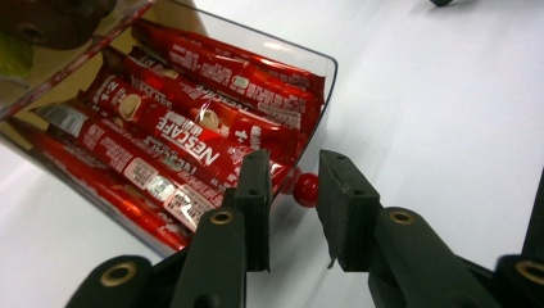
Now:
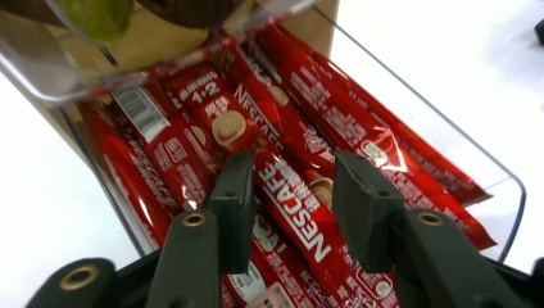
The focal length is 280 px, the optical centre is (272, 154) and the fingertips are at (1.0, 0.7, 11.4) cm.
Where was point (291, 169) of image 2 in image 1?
[177, 114]
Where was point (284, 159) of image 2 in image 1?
[171, 110]
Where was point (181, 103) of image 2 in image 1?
[97, 106]
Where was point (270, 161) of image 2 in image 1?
[161, 115]
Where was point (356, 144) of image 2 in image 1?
[228, 82]
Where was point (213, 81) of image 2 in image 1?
[112, 80]
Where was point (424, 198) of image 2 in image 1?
[276, 96]
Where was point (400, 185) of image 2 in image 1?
[261, 94]
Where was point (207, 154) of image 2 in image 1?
[122, 129]
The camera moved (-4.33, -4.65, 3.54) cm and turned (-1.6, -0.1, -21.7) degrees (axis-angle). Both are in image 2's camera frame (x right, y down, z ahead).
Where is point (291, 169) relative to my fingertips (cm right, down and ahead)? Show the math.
Same point in image 1: (177, 114)
Lens distortion: small
Without the rotation = (177, 114) rotated by (1.6, 0.1, 21.7) degrees = (200, 74)
Shift in y = 74 − 169 = -95 px
Pixels from centre = 74 − 154 = -80 px
Depth = (focal length × move down − pixels from centre × move ahead) / shift = (280 × (-4.65) − (-80) × 3.54) / (-95) = (-1302 − (-283.2)) / (-95) = -1018.8 / (-95) = 10.7 cm
Right of the camera = (x − centre x) × depth / focal length = (291 − 272) × 10.7 / 280 = 0.7 cm
Down from the camera = (y − centre y) × depth / focal length = (169 − 154) × 10.7 / 280 = 0.6 cm
Offset = (right, down, depth) − fingertips = (0.7, 0.6, 10.7) − (1.0, 0.7, 11.4) = (-0.3, -0.1, -0.7) cm
Is that point where the fingertips would close? yes
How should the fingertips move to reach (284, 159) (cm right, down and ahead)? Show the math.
Same point in image 1: (171, 110)
Lens distortion: small
Without the rotation = (171, 110) rotated by (1.6, 0.1, 21.7) degrees = (196, 68)
Shift in y = 68 − 159 = -91 px
Pixels from centre = 68 − 154 = -86 px
Depth = (focal length × move down − pixels from centre × move ahead) / shift = (280 × (-4.65) − (-86) × 3.54) / (-91) = (-1302 − (-304.44)) / (-91) = -997.56 / (-91) = 11.0 cm
Right of the camera = (x − centre x) × depth / focal length = (284 − 272) × 11.0 / 280 = 0.5 cm
Down from the camera = (y − centre y) × depth / focal length = (159 − 154) × 11.0 / 280 = 0.2 cm
Offset = (right, down, depth) − fingertips = (0.5, 0.2, 11.0) − (1.0, 0.7, 11.4) = (-0.5, -0.5, -0.4) cm
Is that point where the fingertips would close? yes
